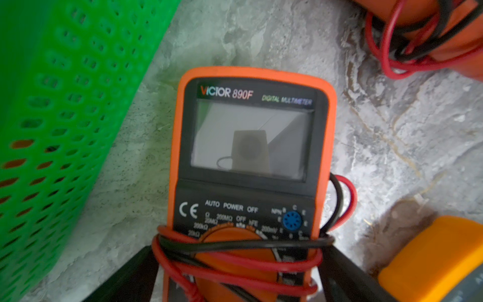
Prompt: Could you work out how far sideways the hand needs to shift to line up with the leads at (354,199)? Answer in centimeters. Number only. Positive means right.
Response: +7.8

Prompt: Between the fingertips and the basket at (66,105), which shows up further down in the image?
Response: the fingertips

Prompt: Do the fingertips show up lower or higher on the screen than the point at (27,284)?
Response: higher

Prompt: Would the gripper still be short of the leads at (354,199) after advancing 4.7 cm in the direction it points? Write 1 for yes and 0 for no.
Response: 0

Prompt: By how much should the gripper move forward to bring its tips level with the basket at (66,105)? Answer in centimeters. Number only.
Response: 1.3

